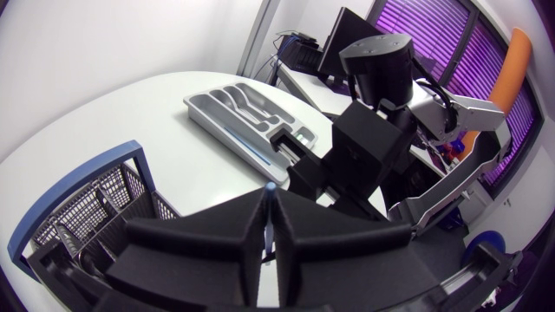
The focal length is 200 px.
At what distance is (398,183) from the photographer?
1887 millimetres

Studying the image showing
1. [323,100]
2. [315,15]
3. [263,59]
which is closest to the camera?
[323,100]

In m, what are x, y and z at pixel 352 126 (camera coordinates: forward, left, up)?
(0.117, -0.053, 0.009)

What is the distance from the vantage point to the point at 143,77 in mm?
635

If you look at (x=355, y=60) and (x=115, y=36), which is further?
(x=115, y=36)

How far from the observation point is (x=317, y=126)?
787 mm

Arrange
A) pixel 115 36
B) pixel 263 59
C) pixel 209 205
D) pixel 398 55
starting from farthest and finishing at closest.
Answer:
pixel 263 59 → pixel 115 36 → pixel 209 205 → pixel 398 55

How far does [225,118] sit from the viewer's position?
0.57 metres

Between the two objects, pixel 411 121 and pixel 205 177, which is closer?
pixel 411 121

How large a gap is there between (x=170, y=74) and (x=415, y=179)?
2.18 metres

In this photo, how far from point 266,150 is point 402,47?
44.3 centimetres

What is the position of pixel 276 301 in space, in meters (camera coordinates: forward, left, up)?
(0.261, -0.012, -0.281)

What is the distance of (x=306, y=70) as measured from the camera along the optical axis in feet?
4.31

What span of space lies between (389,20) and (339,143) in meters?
2.40

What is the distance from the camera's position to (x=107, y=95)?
47.6 centimetres

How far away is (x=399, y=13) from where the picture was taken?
1.51 m

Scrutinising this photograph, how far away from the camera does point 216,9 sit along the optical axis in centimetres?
75.5

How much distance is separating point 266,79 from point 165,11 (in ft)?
3.33

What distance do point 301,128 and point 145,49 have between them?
25.50 inches

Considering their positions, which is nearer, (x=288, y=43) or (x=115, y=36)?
(x=115, y=36)

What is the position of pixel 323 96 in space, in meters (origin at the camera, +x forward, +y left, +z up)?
(1.096, -0.313, 0.260)

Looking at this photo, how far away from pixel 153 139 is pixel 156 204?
0.26 metres

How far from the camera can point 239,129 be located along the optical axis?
55.5 cm
